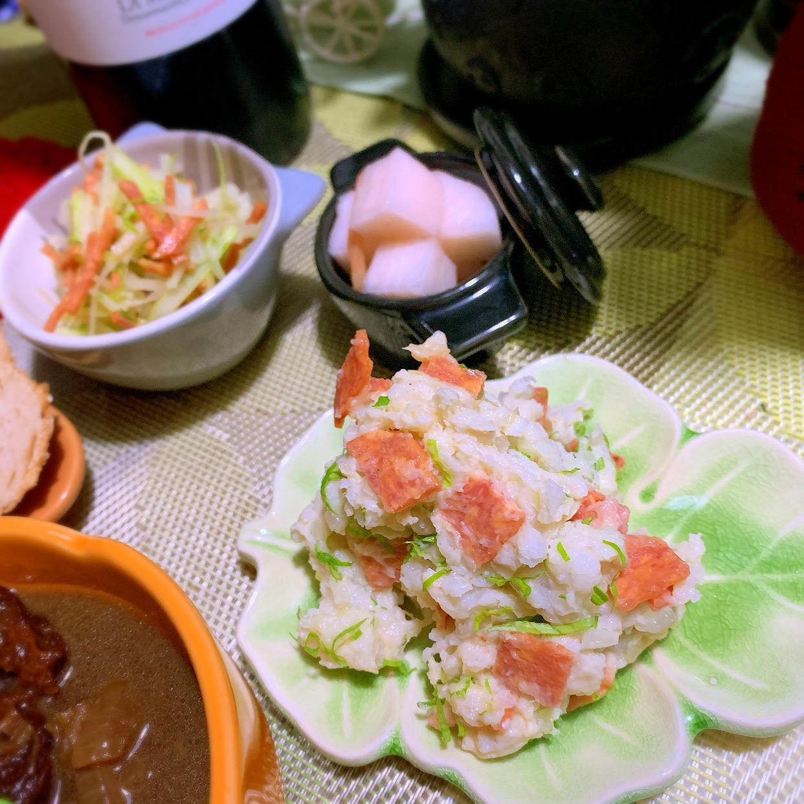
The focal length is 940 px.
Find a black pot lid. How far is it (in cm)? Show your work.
Position in the image: (544, 201)
Opposite edges: (484, 106), (601, 296)
Apparent span = √((601 − 484)² + (296 − 106)²) = 223 px
True span ≈ 8.2 cm
Depth = focal length × true span ÷ apparent span = 940 × 8.2 ÷ 223 = 34.6 cm
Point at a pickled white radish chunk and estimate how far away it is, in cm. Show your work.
Position in the image: (468, 225)
Opposite edges: (454, 176), (477, 272)
Apparent span = √((477 − 454)² + (272 − 176)²) = 99 px
True span ≈ 3.8 cm
Depth = focal length × true span ÷ apparent span = 940 × 3.8 ÷ 99 = 36.1 cm
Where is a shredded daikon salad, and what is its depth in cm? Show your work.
Position in the image: (142, 240)
Opposite edges: (45, 324), (239, 189)
Apparent span = √((239 − 45)² + (324 − 189)²) = 236 px
True span ≈ 10.2 cm
Depth = focal length × true span ÷ apparent span = 940 × 10.2 ÷ 236 = 40.6 cm
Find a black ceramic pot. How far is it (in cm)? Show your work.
Position in the image: (426, 315)
Opposite edges: (331, 172), (491, 352)
Apparent span = √((491 − 331)² + (352 − 172)²) = 241 px
True span ≈ 8.9 cm
Depth = focal length × true span ÷ apparent span = 940 × 8.9 ÷ 241 = 34.7 cm
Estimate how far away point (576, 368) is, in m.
0.353
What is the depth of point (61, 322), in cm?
40.2
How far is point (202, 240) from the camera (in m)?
0.407
